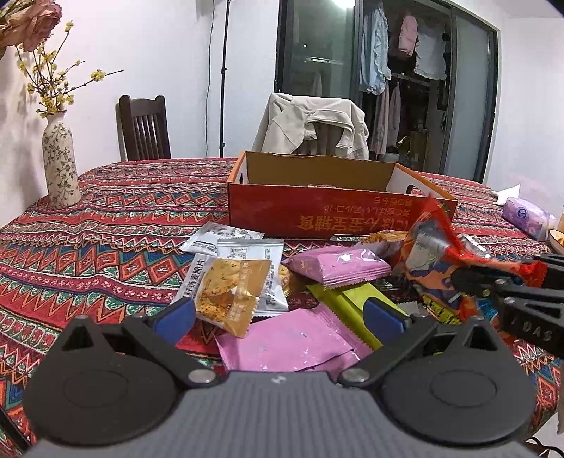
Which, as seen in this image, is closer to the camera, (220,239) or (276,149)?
(220,239)

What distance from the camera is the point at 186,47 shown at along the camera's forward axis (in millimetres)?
1228

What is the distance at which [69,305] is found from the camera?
0.190 metres

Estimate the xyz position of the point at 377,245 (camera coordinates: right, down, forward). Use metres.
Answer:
(0.095, 0.011, 0.247)

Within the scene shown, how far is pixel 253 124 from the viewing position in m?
1.848

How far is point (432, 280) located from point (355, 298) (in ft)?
0.231

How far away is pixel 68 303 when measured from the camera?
0.193 meters

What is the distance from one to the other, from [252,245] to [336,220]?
127mm

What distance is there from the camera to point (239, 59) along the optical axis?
1589 mm

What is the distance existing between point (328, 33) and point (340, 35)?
0.107 metres

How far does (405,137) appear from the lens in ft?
11.599

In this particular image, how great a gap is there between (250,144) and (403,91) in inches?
98.55

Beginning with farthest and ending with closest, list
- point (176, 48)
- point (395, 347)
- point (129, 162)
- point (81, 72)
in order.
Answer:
point (176, 48) → point (129, 162) → point (81, 72) → point (395, 347)

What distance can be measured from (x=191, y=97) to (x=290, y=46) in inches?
36.66

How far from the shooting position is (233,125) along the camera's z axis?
1.800 m

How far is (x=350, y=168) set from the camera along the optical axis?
524mm

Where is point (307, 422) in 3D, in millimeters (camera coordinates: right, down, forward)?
(6, 38, 43)

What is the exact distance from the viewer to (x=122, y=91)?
0.731 m

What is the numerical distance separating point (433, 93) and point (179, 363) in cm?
440.8

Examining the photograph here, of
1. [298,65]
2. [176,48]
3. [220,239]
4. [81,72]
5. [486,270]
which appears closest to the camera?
[486,270]

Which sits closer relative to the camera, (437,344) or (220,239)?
(437,344)

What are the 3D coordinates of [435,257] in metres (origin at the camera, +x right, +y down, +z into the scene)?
(0.127, 0.018, 0.190)

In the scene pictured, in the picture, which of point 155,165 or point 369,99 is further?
point 369,99
